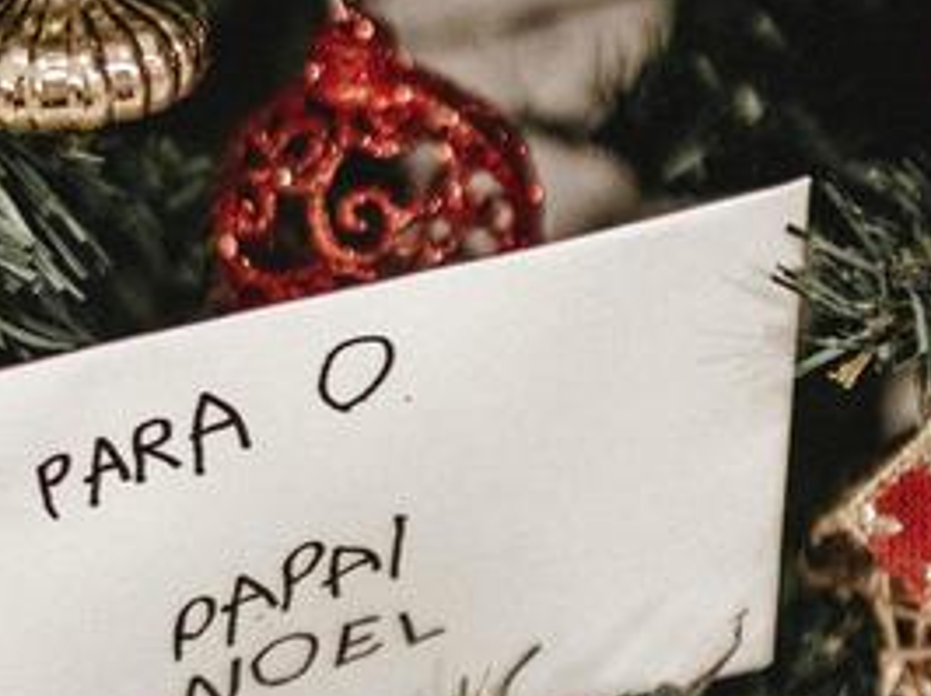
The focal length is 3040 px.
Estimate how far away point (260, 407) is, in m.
0.571
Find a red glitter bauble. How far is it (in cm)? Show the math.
Location: (365, 176)
Endpoints: (211, 218), (519, 134)
Span in the image = sqrt((519 - 211)^2 + (218 - 134)^2) = 319 px
Actual span ≈ 6.2 cm
Distance from the camera = focal length * actual span / span in the image = 3040 * 6.2 / 319 = 59.1 cm
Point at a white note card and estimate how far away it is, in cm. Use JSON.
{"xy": [344, 522], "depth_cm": 59.2}
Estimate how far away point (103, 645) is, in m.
0.582
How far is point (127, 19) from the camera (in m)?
0.540
